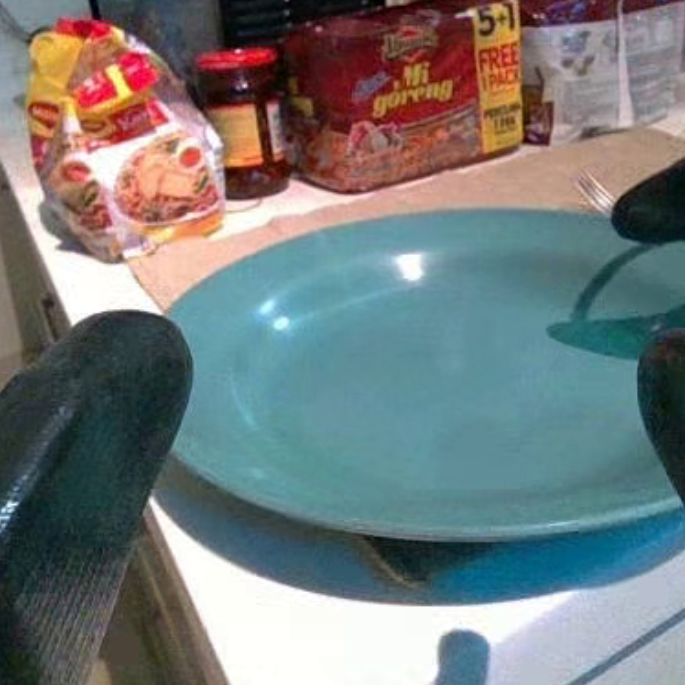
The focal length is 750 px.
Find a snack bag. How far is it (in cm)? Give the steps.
Position in the image: (130, 156)
Endpoints: (85, 22), (156, 242)
Apparent span = sqrt((156 - 85)**2 + (242 - 22)**2) = 231 px
True span ~ 14.8 cm
Depth = focal length * true span / apparent span = 750 * 14.8 / 231 = 48.1 cm
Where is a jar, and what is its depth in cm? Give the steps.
Position in the image: (237, 77)
Endpoints: (235, 50), (250, 196)
Apparent span = sqrt((250 - 235)**2 + (196 - 50)**2) = 147 px
True span ~ 10.2 cm
Depth = focal length * true span / apparent span = 750 * 10.2 / 147 = 52.0 cm
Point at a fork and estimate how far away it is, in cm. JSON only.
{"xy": [590, 187], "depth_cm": 45.0}
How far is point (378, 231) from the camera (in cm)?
35.9
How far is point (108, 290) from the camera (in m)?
0.420
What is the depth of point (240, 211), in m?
0.522
